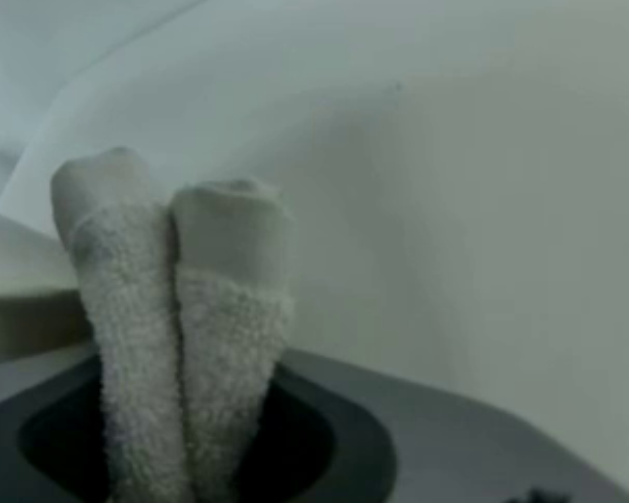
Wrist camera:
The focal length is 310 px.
Q1. How much distance separates the camera from the surface at (443, 63) (metres)? Answer in JSON.
A1. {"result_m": 0.15}

Q2. Please report the distance between the lens and the surface at (331, 256). Report lengths in metres. Answer in JSON.
A2. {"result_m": 0.14}

Q3. does the surface at (424, 314) exceed 0.2 m in distance from the camera
Answer in JSON.
A3. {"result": false}

Q4. In this picture, how far from the camera is the surface at (250, 366) (metres)? Answer in JSON.
A4. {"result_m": 0.08}

Q5. Which is nearer in depth, the surface at (445, 262) or the surface at (260, 308)? Answer in JSON.
A5. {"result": "surface at (260, 308)"}

